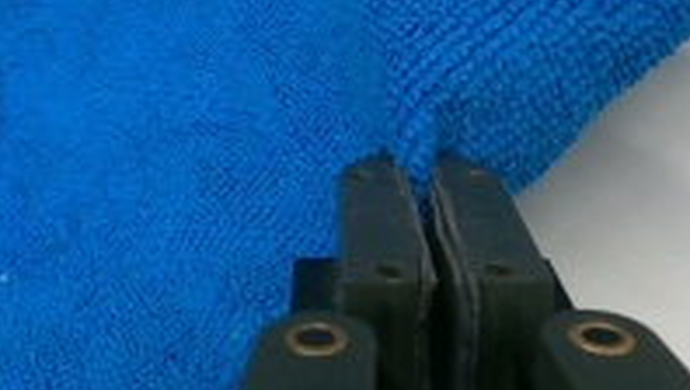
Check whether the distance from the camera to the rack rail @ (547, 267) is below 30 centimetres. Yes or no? I can't answer that: there isn't a rack rail in the photo.
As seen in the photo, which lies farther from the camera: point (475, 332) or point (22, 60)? point (22, 60)
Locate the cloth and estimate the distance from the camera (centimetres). (270, 64), 15 centimetres
